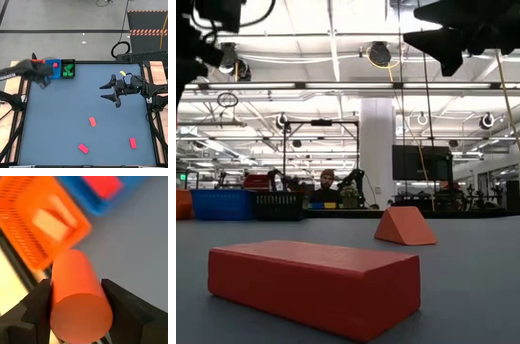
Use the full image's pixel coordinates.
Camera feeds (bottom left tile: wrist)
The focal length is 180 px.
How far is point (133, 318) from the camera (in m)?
0.067
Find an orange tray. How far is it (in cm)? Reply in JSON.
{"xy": [31, 227], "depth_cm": 33.3}
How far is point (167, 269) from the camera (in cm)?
24.8
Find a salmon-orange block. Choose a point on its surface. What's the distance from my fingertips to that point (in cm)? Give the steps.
Where the fingertips would meet: pixel (81, 287), depth ~ 11.0 cm
Salmon-orange block: pixel (76, 304), depth ~ 8.1 cm
Ahead = object depth - fingertip depth = 8.1 - 11.0 = -2.9 cm
Right of the fingertips ~ -0.5 cm
Down from the fingertips ~ 0.3 cm
Straight-line distance = sqrt(ahead**2 + right**2 + down**2) = sqrt((-2.9)**2 + (-0.5)**2 + 0.3**2) = 3.0 cm
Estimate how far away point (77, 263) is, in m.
0.112
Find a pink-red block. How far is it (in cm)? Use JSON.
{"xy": [99, 177], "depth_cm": 24.7}
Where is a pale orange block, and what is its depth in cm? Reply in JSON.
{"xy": [54, 218], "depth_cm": 28.6}
